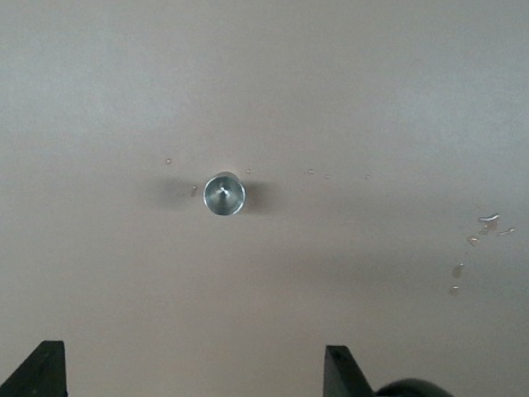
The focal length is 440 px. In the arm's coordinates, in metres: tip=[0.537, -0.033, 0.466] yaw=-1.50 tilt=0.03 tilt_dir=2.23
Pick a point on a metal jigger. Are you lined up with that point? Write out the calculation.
Metal jigger: at (225, 193)
Going straight down, the gripper lands at: (223, 210)
Offset right in the image: about 0.005 m
Offset up in the image: about 0.032 m
Image right, in the arm's axes = (cos(yaw), sin(yaw)) = (cos(-1.50), sin(-1.50)) = (0.071, -0.997)
Image up, in the arm's axes = (-sin(yaw), cos(yaw)) = (0.997, 0.071)
Move = offset right * image right + offset up * image up = 0.005 * (0.071, -0.997) + 0.032 * (0.997, 0.071) = (0.032, -0.003) m
Target = tip + move = (0.537, -0.033) + (0.032, -0.003) = (0.569, -0.036) m
Distance to move = sqrt(0.032^2 + (-0.003)^2) = 0.032 m
Lined up (within 0.02 m)? 0.032 >= 0.02, so no
